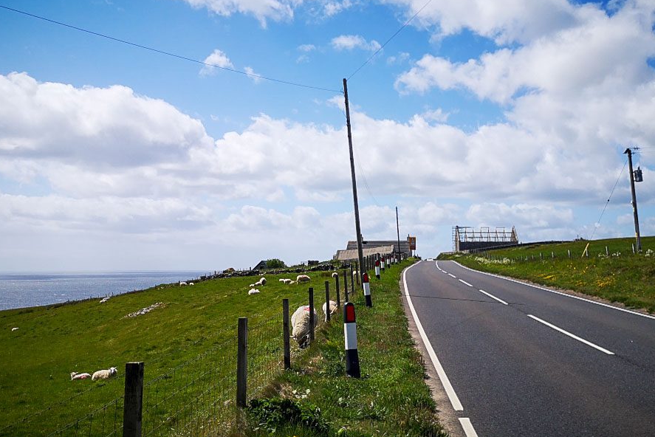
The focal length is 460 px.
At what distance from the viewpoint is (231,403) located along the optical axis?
24.6 ft

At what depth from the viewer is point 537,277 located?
27873 millimetres

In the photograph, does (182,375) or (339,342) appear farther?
(182,375)

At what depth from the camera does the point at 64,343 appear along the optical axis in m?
30.2

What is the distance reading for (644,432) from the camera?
5.39m

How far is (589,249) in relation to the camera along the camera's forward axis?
51769 millimetres

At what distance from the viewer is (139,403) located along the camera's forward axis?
4.22 metres

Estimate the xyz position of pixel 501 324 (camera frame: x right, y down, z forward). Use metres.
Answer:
(4.98, 3.05, 13.10)

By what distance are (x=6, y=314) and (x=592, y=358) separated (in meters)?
65.2

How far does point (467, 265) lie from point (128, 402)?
5066cm

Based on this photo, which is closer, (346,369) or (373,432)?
(373,432)

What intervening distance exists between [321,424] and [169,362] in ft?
51.3

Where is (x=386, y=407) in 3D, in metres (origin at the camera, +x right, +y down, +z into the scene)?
(0.85, 2.70, 6.60)

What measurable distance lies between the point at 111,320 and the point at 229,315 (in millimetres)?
13495

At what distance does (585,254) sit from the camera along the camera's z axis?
3777 centimetres

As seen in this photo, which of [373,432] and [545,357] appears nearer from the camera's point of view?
[373,432]

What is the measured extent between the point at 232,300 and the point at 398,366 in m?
25.3

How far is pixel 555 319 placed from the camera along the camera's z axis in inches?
530

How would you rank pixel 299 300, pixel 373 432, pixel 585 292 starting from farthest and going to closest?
pixel 299 300 → pixel 585 292 → pixel 373 432

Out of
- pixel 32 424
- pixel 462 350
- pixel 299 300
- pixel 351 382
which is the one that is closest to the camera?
pixel 351 382

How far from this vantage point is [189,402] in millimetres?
12437

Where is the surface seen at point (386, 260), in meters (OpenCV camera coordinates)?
(6.38, 4.54, 49.37)

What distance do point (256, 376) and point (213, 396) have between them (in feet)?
10.0
